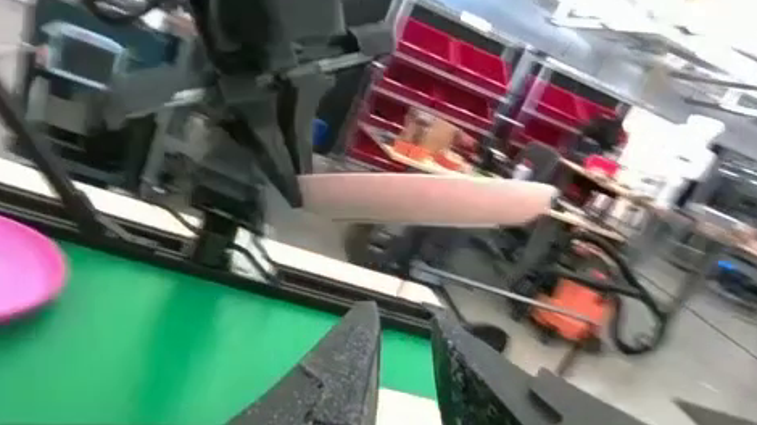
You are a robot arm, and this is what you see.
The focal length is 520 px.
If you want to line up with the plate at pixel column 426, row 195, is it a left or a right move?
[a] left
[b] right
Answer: [b] right
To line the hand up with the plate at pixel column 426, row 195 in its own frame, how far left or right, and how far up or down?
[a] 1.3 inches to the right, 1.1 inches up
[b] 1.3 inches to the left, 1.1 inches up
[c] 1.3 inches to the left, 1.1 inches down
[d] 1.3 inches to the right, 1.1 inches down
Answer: [d] 1.3 inches to the right, 1.1 inches down
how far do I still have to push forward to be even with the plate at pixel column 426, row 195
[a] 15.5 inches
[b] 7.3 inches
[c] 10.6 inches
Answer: [b] 7.3 inches
